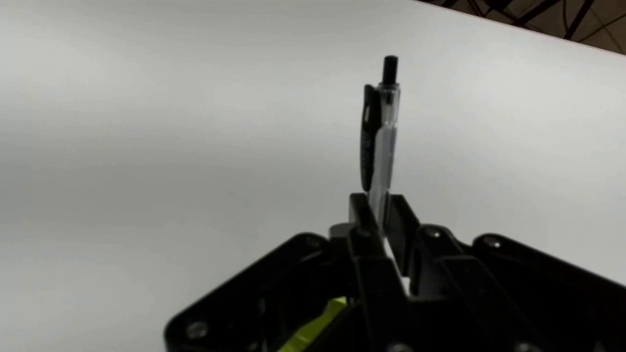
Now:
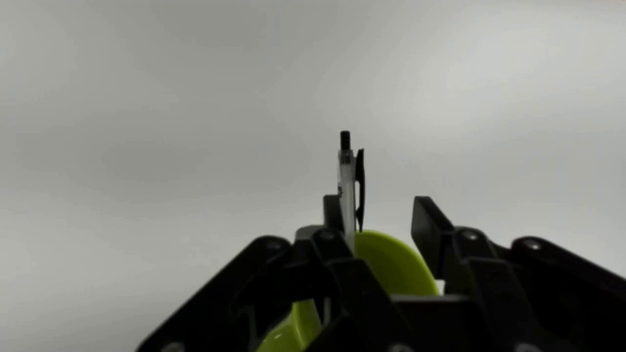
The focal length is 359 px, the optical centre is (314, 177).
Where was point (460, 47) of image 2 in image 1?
[481, 104]
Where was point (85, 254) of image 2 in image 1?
[150, 239]
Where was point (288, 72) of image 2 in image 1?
[318, 110]
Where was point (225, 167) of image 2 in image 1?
[253, 190]
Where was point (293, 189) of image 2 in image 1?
[301, 215]
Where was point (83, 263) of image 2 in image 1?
[149, 245]
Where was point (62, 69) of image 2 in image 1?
[134, 82]
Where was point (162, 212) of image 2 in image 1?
[204, 217]
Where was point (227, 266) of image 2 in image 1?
on the gripper
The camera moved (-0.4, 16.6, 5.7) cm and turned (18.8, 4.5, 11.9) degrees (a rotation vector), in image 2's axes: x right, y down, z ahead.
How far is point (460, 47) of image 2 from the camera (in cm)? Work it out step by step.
In image 1: (481, 104)
Lens distortion: small
Corrected for the turn = (481, 104) rotated by (-18.8, -4.5, -11.9) degrees = (439, 194)
Parallax in y = 194 − 47 = 147 px
Pixels from centre = 194 − 177 = 17 px
Depth = (focal length × move down − pixels from centre × move ahead) ÷ parallax = (359 × 16.6 − 17 × 5.7) ÷ 147 = (5959.4 − 96.9) ÷ 147 = 5862.5 ÷ 147 = 39.9 cm
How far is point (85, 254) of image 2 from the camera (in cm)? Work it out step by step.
In image 1: (150, 239)
Lens distortion: small
Corrected for the turn = (150, 239) rotated by (-18.8, -4.5, -11.9) degrees = (121, 422)
Parallax in y = 422 − 254 = 168 px
Pixels from centre = 422 − 177 = 245 px
Depth = (focal length × move down − pixels from centre × move ahead) ÷ parallax = (359 × 16.6 − 245 × 5.7) ÷ 168 = (5959.4 − 1396.5) ÷ 168 = 4562.9 ÷ 168 = 27.2 cm
